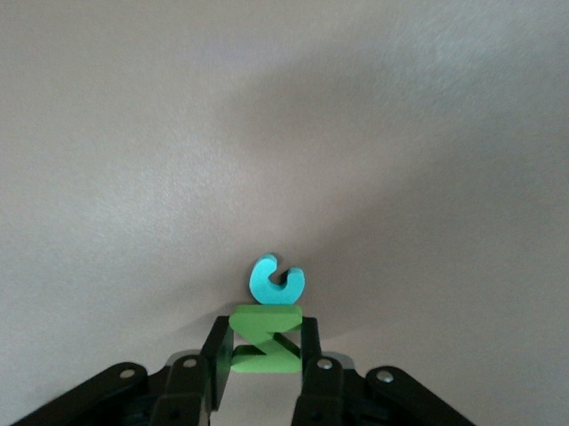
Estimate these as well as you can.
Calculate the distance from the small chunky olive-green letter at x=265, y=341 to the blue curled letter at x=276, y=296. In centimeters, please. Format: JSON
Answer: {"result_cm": 2.1}
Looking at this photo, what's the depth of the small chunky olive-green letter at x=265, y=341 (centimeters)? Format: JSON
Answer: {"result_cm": 15.7}
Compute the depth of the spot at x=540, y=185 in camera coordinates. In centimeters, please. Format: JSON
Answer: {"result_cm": 15.6}
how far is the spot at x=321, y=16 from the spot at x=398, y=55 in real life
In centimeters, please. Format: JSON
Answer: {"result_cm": 3.7}
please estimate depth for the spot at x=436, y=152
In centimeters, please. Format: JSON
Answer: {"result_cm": 15.3}
